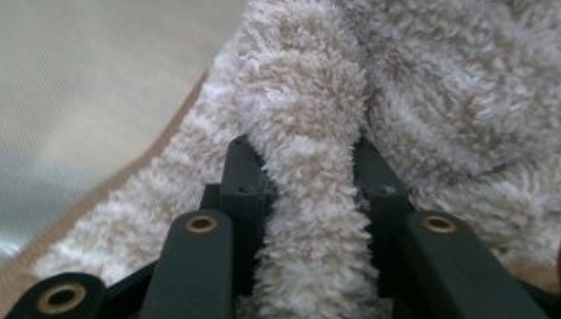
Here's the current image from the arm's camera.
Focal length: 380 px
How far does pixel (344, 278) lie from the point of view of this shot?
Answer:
2.9 inches
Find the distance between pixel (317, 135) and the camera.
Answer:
3.4 inches
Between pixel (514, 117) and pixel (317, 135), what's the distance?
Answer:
2.1 inches
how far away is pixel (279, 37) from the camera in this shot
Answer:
3.6 inches
